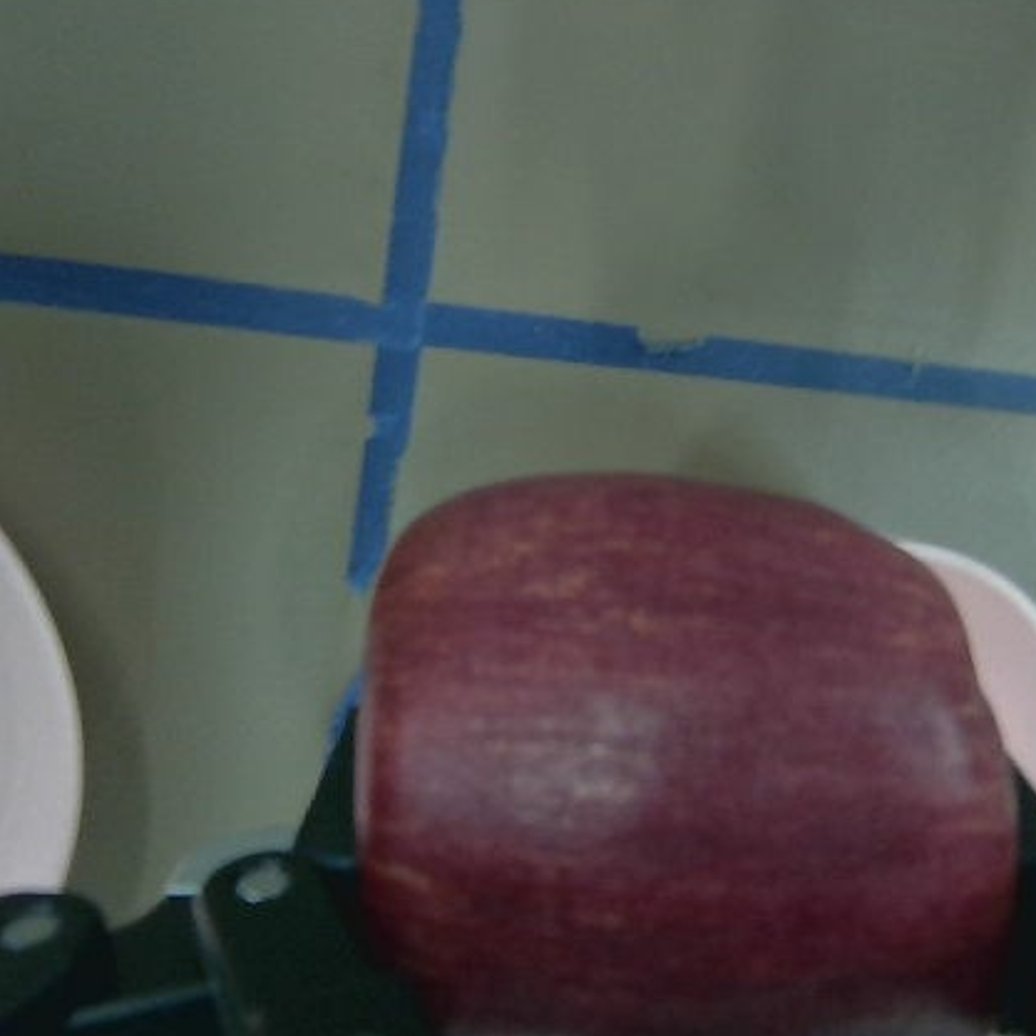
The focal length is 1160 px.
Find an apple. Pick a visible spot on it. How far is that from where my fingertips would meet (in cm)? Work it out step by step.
Where the fingertips would meet: pixel (657, 759), depth ≈ 15.9 cm
Apple: pixel (689, 818), depth ≈ 11.2 cm
Ahead = object depth - fingertip depth = 11.2 - 15.9 = -4.7 cm
Right of the fingertips ≈ 0.0 cm
Down from the fingertips ≈ -0.6 cm
Total distance = √(ahead² + right² + down²) = √((-4.7)² + 0.0² + (-0.6)²) = 4.7 cm
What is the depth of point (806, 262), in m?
0.27
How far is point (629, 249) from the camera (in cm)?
26.3
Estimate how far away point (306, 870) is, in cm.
11.0
